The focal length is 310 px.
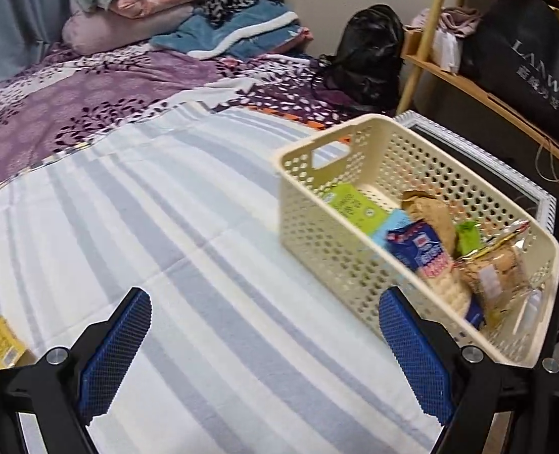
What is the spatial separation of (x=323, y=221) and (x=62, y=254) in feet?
0.972

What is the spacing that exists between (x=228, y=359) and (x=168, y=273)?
0.110 metres

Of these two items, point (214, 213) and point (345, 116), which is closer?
point (214, 213)

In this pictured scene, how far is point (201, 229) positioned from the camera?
1.134ft

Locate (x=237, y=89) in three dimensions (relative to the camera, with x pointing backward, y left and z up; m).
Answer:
(-0.806, 0.114, 0.383)

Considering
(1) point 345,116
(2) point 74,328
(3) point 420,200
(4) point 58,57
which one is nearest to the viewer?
(2) point 74,328

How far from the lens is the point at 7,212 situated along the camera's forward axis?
13.65 inches

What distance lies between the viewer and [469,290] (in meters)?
0.230

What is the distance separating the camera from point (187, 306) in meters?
0.279

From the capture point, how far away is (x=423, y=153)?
336 mm

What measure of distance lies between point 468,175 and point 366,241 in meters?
0.185

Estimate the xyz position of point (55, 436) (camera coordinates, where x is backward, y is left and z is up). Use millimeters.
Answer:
(-40, 44, -44)

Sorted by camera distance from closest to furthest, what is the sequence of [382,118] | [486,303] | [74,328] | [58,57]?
[486,303] → [74,328] → [382,118] → [58,57]

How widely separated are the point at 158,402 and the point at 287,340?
0.126 meters

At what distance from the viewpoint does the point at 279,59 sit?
3.335 feet

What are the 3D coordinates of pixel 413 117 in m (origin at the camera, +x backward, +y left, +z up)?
(-0.642, -0.314, 0.248)

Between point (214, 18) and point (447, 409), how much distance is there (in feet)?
4.183

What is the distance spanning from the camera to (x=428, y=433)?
20.6 centimetres

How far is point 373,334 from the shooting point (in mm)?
276

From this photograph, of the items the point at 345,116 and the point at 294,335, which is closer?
the point at 294,335

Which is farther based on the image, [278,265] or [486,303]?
[278,265]

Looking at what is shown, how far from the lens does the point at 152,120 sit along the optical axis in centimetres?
65.8

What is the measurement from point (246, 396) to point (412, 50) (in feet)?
2.471
